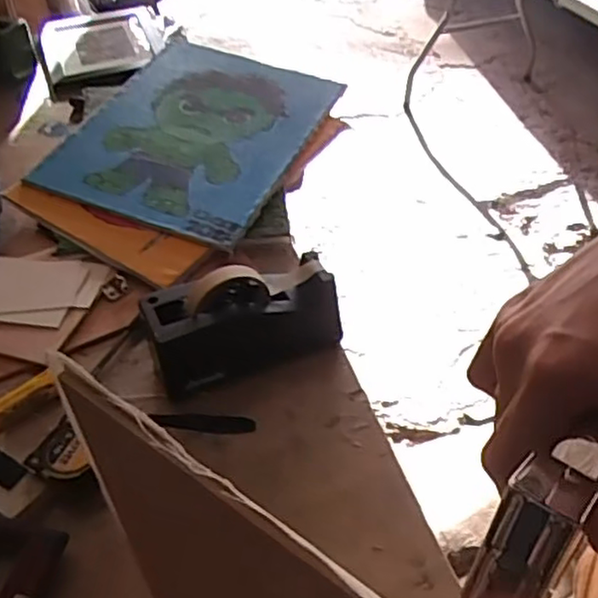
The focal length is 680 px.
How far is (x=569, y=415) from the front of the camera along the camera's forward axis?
0.800 ft

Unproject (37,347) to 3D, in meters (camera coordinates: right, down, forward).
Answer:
(-0.285, 0.054, 0.746)

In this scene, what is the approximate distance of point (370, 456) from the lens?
0.662 metres

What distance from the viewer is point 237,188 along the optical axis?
916mm

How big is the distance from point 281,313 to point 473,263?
1.382 meters

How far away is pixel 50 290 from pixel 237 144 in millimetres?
335

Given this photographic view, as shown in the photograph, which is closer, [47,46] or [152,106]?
[152,106]

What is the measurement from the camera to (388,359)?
1747 mm

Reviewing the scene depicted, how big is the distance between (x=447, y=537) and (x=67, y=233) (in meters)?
0.954

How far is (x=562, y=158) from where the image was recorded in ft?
7.686

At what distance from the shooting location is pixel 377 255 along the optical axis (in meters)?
2.029

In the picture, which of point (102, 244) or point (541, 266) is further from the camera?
point (541, 266)

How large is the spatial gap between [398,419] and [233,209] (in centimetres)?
89.4

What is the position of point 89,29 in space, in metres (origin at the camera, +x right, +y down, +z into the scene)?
(-0.416, -0.535, 1.355)

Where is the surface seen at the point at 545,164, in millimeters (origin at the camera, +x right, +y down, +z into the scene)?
(825, -449, 2274)

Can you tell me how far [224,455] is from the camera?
2.144 feet

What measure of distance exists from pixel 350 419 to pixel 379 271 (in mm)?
1315

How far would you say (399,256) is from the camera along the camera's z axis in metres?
2.013

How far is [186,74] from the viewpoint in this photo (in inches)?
43.02

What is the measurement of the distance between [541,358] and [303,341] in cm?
48.6

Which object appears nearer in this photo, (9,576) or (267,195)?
(9,576)

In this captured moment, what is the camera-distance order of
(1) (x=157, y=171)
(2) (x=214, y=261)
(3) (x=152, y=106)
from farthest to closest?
(3) (x=152, y=106), (1) (x=157, y=171), (2) (x=214, y=261)

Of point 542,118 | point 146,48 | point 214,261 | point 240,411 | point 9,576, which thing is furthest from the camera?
point 542,118
